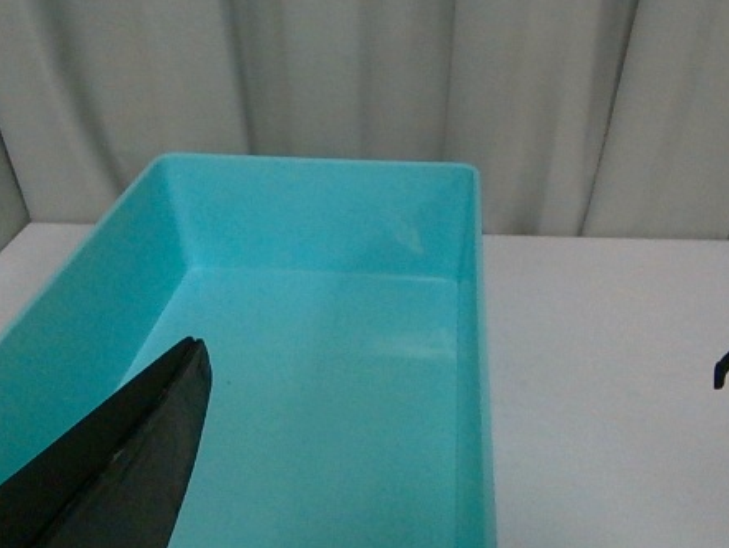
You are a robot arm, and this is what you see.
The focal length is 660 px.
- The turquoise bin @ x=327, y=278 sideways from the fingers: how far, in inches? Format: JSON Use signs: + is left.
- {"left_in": 2.8}
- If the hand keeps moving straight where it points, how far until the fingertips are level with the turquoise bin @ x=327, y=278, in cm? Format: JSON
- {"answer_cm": 35.3}
